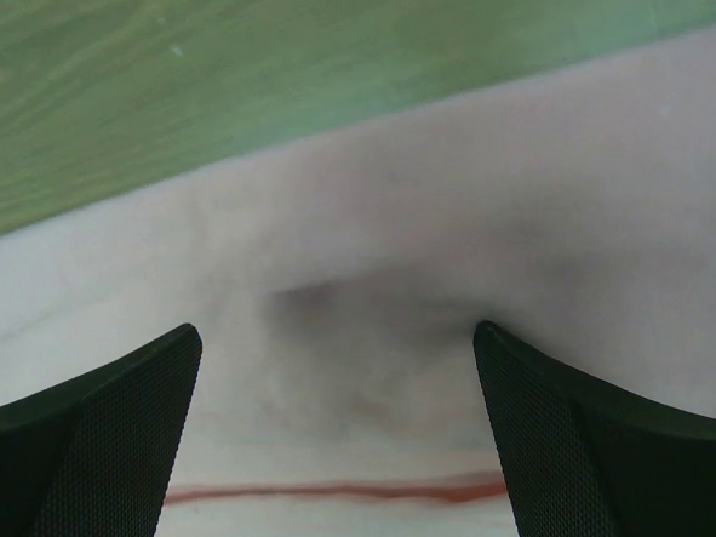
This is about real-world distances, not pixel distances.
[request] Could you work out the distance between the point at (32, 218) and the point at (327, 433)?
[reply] 16.1 centimetres
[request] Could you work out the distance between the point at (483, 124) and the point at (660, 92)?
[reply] 4.4 centimetres
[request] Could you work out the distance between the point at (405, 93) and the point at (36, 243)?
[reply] 17.8 centimetres
